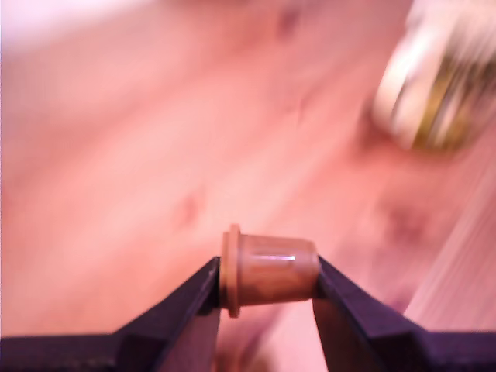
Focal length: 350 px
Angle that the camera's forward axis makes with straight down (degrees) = 42°
